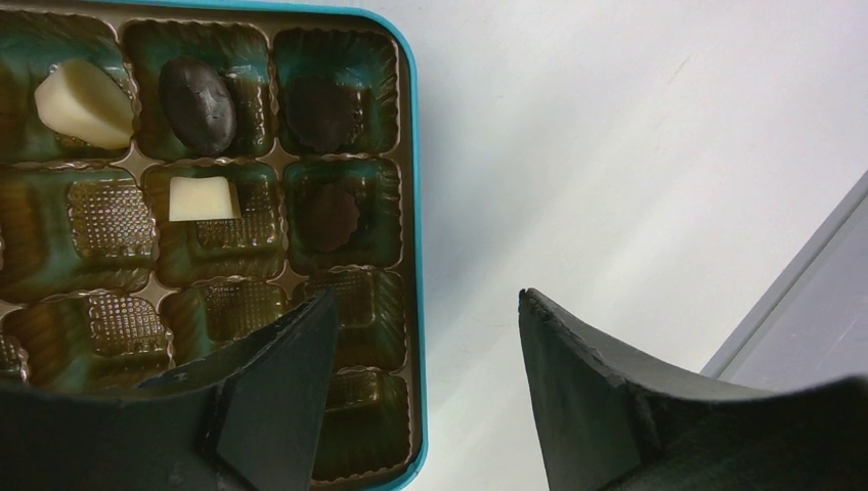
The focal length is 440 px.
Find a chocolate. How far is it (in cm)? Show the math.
Location: (197, 102)
Edges: (167, 118), (228, 91)
Span in the image = √((228 − 167)² + (118 − 91)²) = 67 px
Physical span ≈ 2.3 cm
Distance = focal length × physical span / span in the image = 440 × 2.3 / 67 = 15.1 cm
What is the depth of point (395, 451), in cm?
18.9
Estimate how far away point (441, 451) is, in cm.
24.9
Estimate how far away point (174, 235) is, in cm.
16.6
